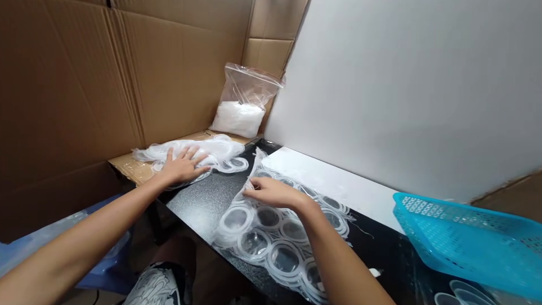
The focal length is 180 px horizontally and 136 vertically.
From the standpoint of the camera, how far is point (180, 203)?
38.6cm

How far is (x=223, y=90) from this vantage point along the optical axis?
0.579m

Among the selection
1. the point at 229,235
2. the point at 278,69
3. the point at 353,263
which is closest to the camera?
the point at 353,263

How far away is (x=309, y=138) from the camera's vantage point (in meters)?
1.076

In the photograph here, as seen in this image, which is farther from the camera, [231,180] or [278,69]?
[278,69]

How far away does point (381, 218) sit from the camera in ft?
1.731

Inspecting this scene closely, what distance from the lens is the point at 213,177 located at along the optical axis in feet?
1.576

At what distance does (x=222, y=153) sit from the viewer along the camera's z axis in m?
0.539

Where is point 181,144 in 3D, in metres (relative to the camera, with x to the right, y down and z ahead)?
(-0.277, -0.031, 0.503)

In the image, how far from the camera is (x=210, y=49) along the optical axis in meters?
0.446

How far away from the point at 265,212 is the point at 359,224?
0.741 feet

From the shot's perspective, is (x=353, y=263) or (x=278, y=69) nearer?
(x=353, y=263)

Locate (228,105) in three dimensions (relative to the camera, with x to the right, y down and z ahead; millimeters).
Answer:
(-152, -228, 603)

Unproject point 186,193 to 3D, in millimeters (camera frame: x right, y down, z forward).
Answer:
(-208, 134, 414)

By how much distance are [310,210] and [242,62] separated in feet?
2.073

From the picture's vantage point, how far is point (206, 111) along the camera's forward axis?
0.608 m

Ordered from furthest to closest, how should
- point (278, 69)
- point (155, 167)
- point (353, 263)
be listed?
point (278, 69), point (155, 167), point (353, 263)

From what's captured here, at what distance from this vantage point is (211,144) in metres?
0.543

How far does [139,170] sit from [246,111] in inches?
16.63

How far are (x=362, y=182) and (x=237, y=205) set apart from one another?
0.450 m

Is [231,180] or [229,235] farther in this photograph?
[231,180]

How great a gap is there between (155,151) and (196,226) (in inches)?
11.25

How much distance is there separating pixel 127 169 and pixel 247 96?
18.22 inches
